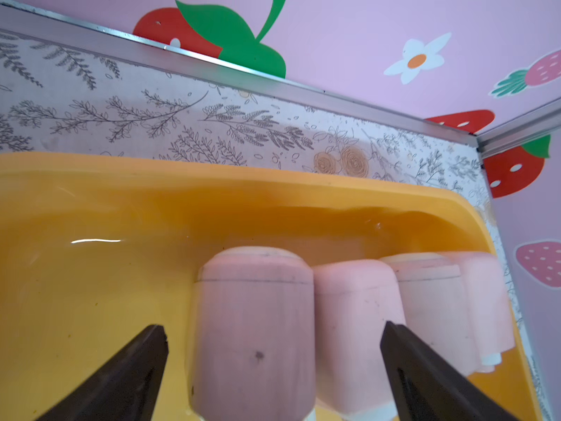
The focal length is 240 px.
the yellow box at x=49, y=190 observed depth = 100 mm
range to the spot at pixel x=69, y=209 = 117 mm
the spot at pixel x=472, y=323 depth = 148 mm
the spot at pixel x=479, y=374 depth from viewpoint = 213 mm
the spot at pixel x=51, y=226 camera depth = 126 mm
